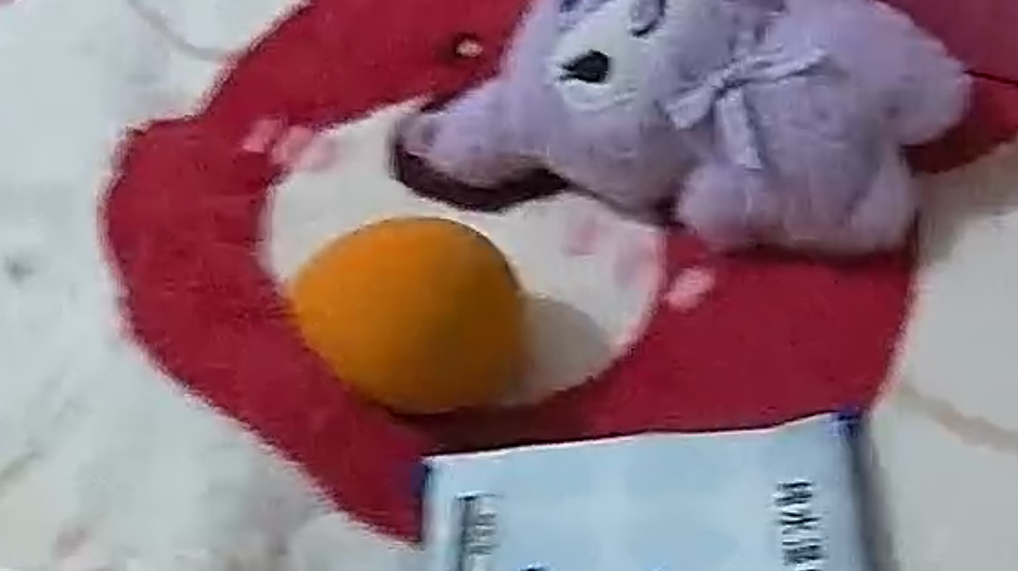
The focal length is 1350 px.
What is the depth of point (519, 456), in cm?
24.7
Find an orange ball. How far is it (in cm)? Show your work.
Location: (409, 309)
Opposite edges: (302, 334), (522, 300)
Apparent size = √((522 − 302)² + (334 − 300)²) = 223 px
Physical size ≈ 4.6 cm
Depth = focal length × physical size / apparent size = 1350 × 4.6 / 223 = 27.8 cm
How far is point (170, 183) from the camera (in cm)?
35.0
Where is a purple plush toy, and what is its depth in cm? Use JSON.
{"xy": [705, 70], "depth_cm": 26.7}
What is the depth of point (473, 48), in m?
0.345
